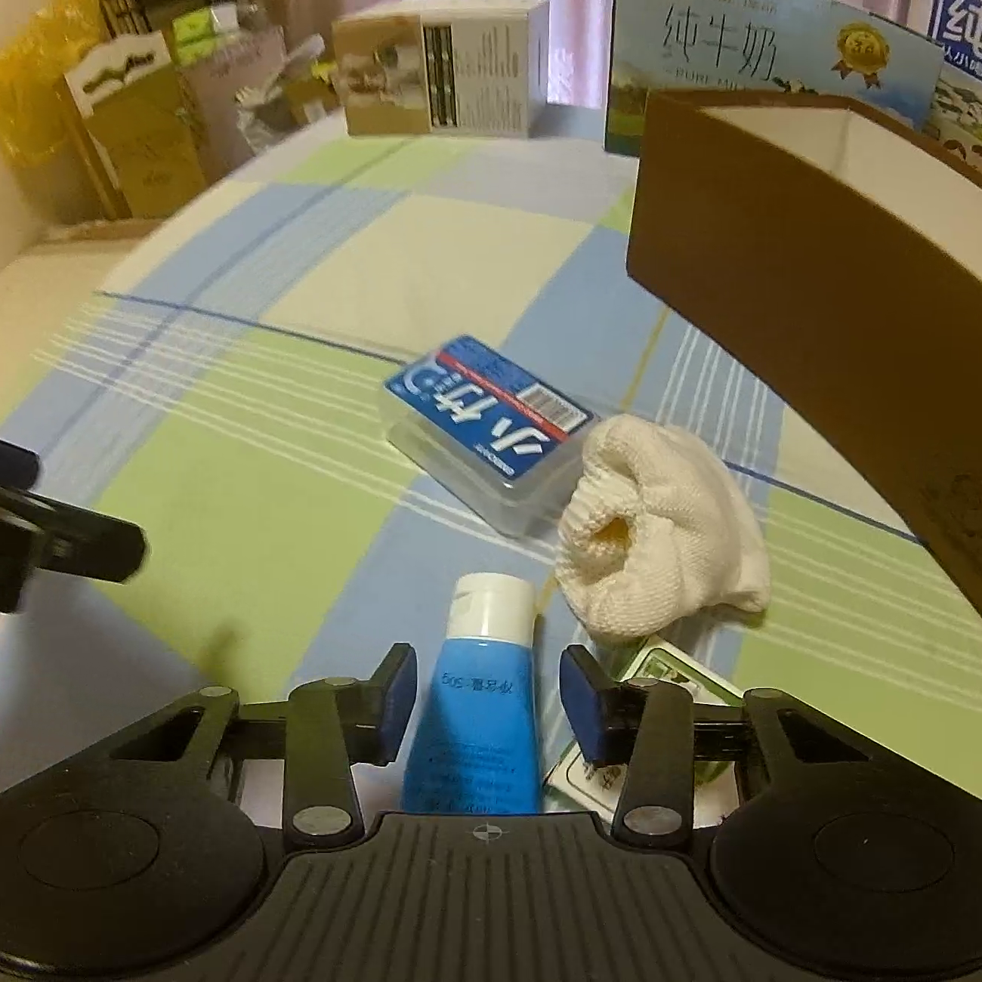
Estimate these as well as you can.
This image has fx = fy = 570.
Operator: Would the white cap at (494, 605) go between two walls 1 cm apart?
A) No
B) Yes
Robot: A
